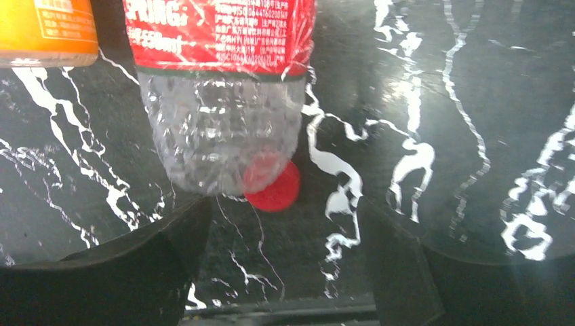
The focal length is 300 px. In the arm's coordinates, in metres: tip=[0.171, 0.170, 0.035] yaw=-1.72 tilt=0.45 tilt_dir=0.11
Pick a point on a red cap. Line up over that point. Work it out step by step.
Red cap: pixel (272, 200)
Where the gripper would land: (286, 192)
Gap right in the picture ≈ -0.007 m
Gap up in the picture ≈ -0.005 m
Picture right, in the arm's axes = (cos(yaw), sin(yaw)) = (cos(-1.72), sin(-1.72)) = (-0.149, -0.989)
Picture up, in the arm's axes = (-sin(yaw), cos(yaw)) = (0.989, -0.149)
Move = gap right × picture right + gap up × picture up = -0.007 × (-0.149, -0.989) + (-0.005) × (0.989, -0.149) = (-0.004, 0.008) m
Goal = tip + move = (0.171, 0.170) + (-0.004, 0.008) = (0.167, 0.178) m
Distance to move = √((-0.004)² + 0.008²) = 0.009 m
Lined up to begin with (within 0.02 m)? 0.009 < 0.02, so yes
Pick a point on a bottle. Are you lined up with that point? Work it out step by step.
Bottle: pixel (222, 50)
Where the gripper would land: (286, 192)
Gap right in the picture ≈ -0.012 m
Gap up in the picture ≈ 0.075 m
Picture right, in the arm's axes = (cos(yaw), sin(yaw)) = (cos(-1.72), sin(-1.72)) = (-0.149, -0.989)
Picture up, in the arm's axes = (-sin(yaw), cos(yaw)) = (0.989, -0.149)
Move = gap right × picture right + gap up × picture up = -0.012 × (-0.149, -0.989) + 0.075 × (0.989, -0.149) = (0.076, 0.001) m
Goal = tip + move = (0.171, 0.170) + (0.076, 0.001) = (0.247, 0.171) m
Distance to move = √(0.076² + 0.001²) = 0.076 m
Lined up (within 0.02 m)? 0.076 ≥ 0.02, so no
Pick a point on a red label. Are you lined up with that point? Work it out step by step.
Red label: pixel (246, 37)
Where the gripper would land: (286, 192)
Gap right in the picture ≈ -0.006 m
Gap up in the picture ≈ 0.078 m
Picture right, in the arm's axes = (cos(yaw), sin(yaw)) = (cos(-1.72), sin(-1.72)) = (-0.149, -0.989)
Picture up, in the arm's axes = (-sin(yaw), cos(yaw)) = (0.989, -0.149)
Move = gap right × picture right + gap up × picture up = -0.006 × (-0.149, -0.989) + 0.078 × (0.989, -0.149) = (0.078, -0.006) m
Goal = tip + move = (0.171, 0.170) + (0.078, -0.006) = (0.249, 0.164) m
Distance to move = √(0.078² + (-0.006)²) = 0.078 m
Lined up (within 0.02 m)? 0.078 ≥ 0.02, so no
